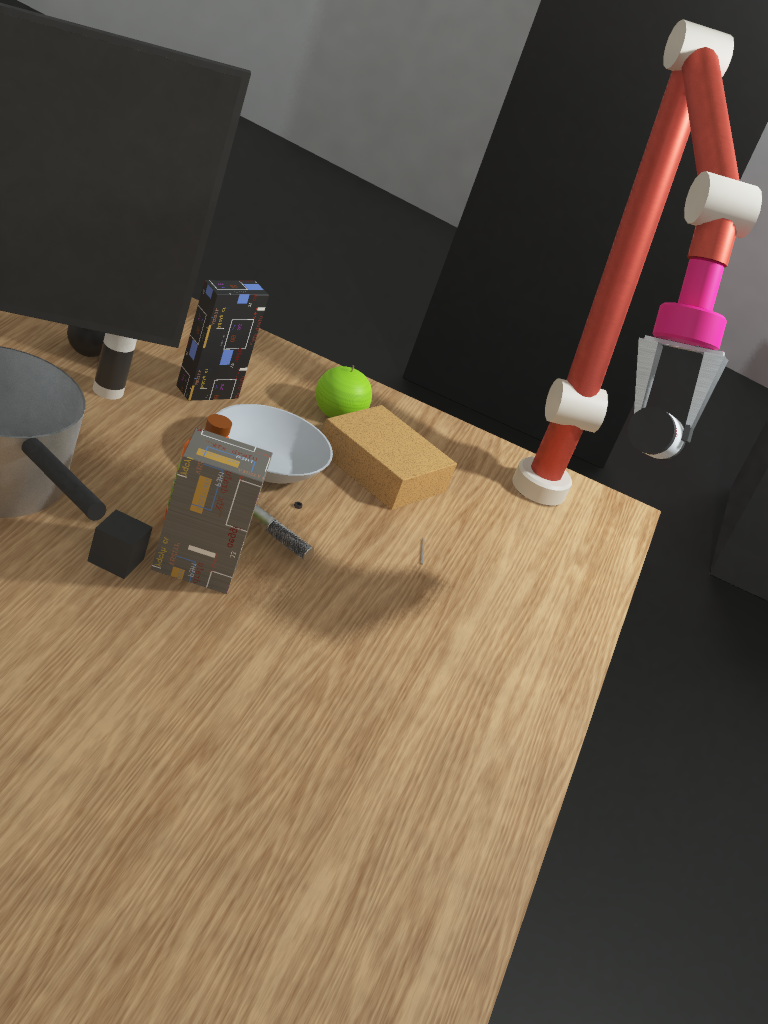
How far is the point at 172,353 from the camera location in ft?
6.84

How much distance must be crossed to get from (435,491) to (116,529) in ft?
1.73

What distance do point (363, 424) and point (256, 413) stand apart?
0.15 metres

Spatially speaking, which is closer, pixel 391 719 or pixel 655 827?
pixel 391 719

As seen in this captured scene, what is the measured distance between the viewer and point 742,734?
9.671 feet

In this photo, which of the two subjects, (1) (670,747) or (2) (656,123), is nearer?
(2) (656,123)

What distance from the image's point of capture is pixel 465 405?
12.330 ft

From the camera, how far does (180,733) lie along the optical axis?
4.757 feet

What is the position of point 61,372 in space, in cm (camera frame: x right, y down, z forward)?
(-39.3, -17.0, 172.7)

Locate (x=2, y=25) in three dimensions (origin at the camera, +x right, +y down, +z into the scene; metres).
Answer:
(-0.428, -0.546, 1.590)

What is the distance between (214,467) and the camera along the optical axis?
1.57m

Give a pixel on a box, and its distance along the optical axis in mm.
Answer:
(388,456), 1934 mm

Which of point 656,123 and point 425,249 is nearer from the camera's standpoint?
point 656,123

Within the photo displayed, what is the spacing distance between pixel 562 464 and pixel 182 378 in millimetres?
556

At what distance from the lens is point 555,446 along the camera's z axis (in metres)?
2.02

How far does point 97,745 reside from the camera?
140.0cm

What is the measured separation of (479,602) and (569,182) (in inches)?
73.52

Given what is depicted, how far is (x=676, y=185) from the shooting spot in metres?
3.33
